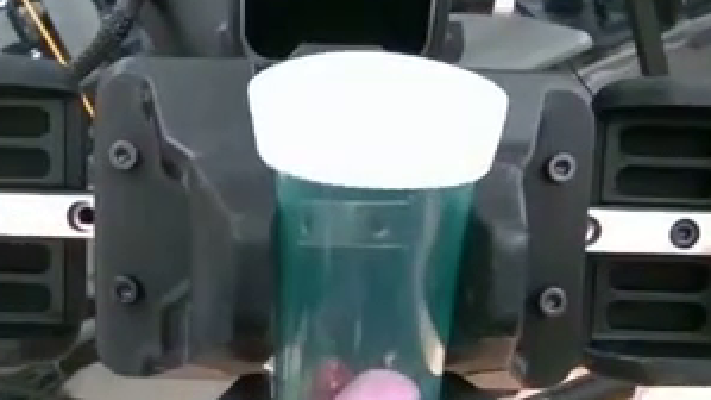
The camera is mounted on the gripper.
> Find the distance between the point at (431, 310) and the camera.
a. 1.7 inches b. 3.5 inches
b
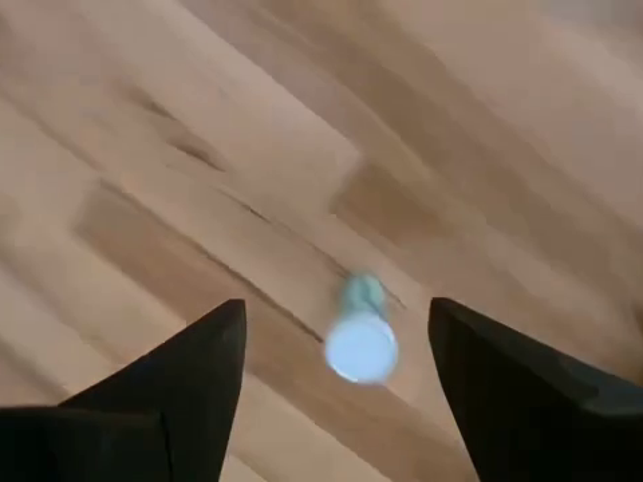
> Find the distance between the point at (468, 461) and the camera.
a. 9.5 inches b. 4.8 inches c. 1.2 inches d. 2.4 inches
a
